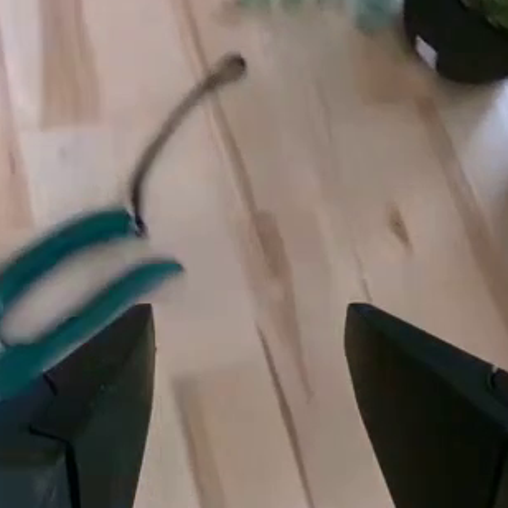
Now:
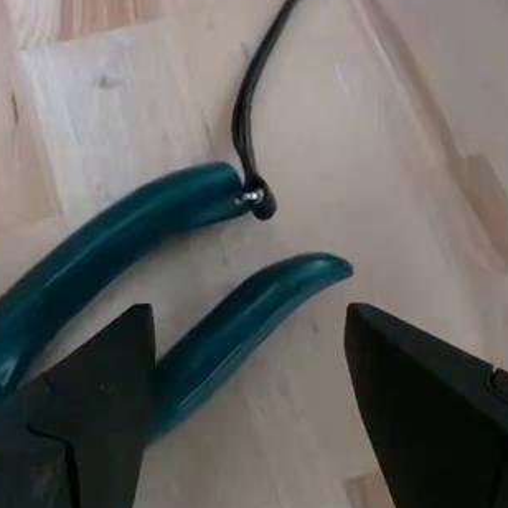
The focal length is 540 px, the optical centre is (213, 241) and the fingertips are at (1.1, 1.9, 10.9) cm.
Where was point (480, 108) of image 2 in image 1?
[273, 186]
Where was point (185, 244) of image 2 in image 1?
[97, 248]
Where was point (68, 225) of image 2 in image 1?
[36, 232]
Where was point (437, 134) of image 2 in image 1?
[247, 198]
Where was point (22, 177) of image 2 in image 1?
[12, 203]
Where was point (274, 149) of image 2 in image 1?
[154, 202]
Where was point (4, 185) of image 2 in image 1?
[1, 207]
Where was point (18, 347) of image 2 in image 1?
[2, 293]
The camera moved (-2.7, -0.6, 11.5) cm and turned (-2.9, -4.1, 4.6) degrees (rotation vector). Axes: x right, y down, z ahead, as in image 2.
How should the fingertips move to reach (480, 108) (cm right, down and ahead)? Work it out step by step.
In image 1: (273, 186)
Lens distortion: small
Corrected for the turn = (273, 186) rotated by (2.9, 4.1, -4.6) degrees = (307, 151)
Disparity in x = 307 - 480 = -173 px
Pixels from centre = 307 - 213 = 94 px
Depth = (focal length * move right - pixels from centre * move ahead) / disparity = (540 * (-2.7) - 94 * 11.5) / (-173) = (-1458 - 1081) / (-173) = -2539 / (-173) = 14.7 cm
Right of the camera = (x - centre x) * depth / focal length = (480 - 213) * 14.7 / 540 = 7.3 cm
Down from the camera = (y - centre y) * depth / focal length = (108 - 241) * 14.7 / 540 = -3.6 cm
From the fingertips = (right, down, depth) - fingertips = (7.3, -3.6, 14.7) - (1.1, 1.9, 10.9) = (6.2, -5.5, 3.8) cm
Would the fingertips close on that exact spot? no
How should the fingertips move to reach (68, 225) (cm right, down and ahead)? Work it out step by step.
In image 1: (36, 232)
Lens distortion: small
Corrected for the turn = (36, 232) rotated by (2.9, 4.1, -4.6) degrees = (76, 218)
Disparity in x = 76 - 68 = 8 px, too small to triangulate
Depth by eye ≈ 13.3 cm
Right of the camera = (x - centre x) * depth / focal length = (68 - 213) * 13.3 / 540 = -3.6 cm
Down from the camera = (y - centre y) * depth / focal length = (225 - 241) * 13.3 / 540 = -0.4 cm
From the fingertips = (right, down, depth) - fingertips = (-3.6, -0.4, 13.3) - (1.1, 1.9, 10.9) = (-4.7, -2.3, 2.4) cm
Would the fingertips close on that exact spot? no
